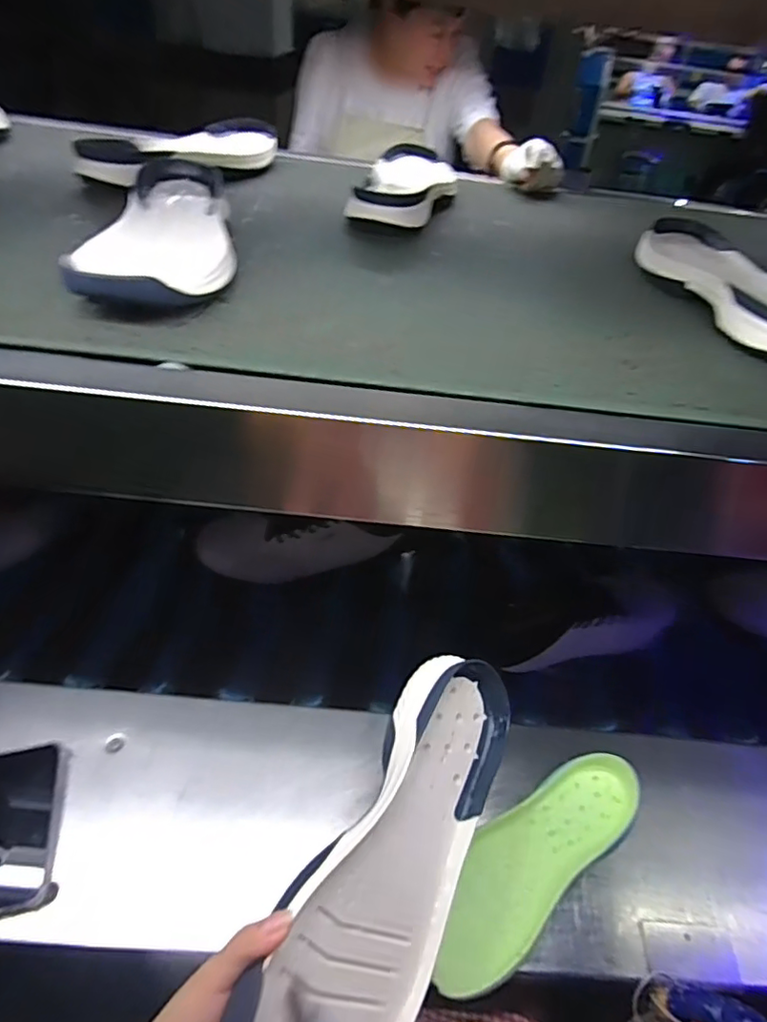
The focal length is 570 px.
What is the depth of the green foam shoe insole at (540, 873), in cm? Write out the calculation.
Edge pixels: (618, 755), (433, 986)
True size: about 29.3 cm
Size in pixels = sqrt((618 - 433)^2 + (986 - 755)^2) = 296 px
Distance from the camera = focal length * true size / size in pixels = 570 * 29.3 / 296 = 56.4 cm
